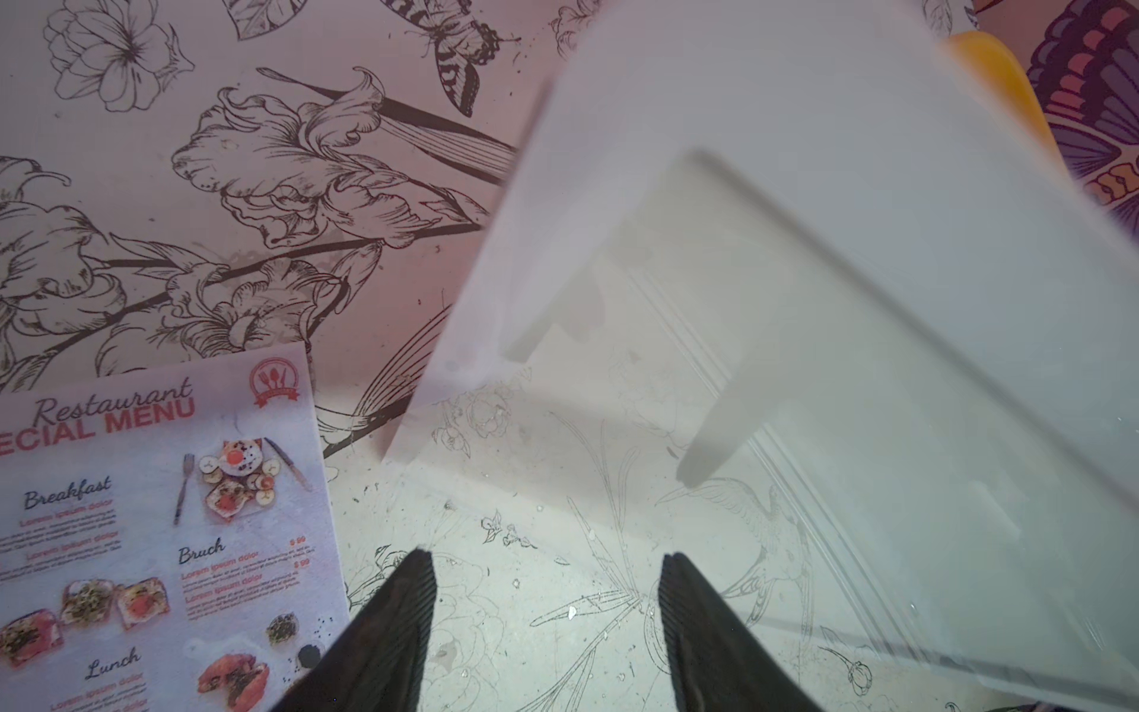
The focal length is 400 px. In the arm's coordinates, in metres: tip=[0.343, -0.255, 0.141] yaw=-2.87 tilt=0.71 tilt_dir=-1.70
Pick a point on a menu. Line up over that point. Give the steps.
Menu: pixel (172, 589)
Spot straight below the gripper: (474, 491)
Gap right in the picture ≈ -0.129 m
Gap up in the picture ≈ -0.034 m
Picture right, in the arm's axes = (cos(yaw), sin(yaw)) = (cos(-2.87), sin(-2.87)) = (-0.963, -0.268)
Picture up, in the arm's axes = (-sin(yaw), cos(yaw)) = (0.268, -0.963)
Move = gap right × picture right + gap up × picture up = -0.129 × (-0.963, -0.268) + (-0.034) × (0.268, -0.963) = (0.115, 0.067) m
New position = tip + move = (0.343, -0.255) + (0.115, 0.067) = (0.458, -0.188) m
Length of the move = √(0.115² + 0.067²) = 0.133 m
Already lined up (within 0.02 m)? 0.133 ≥ 0.02, so no
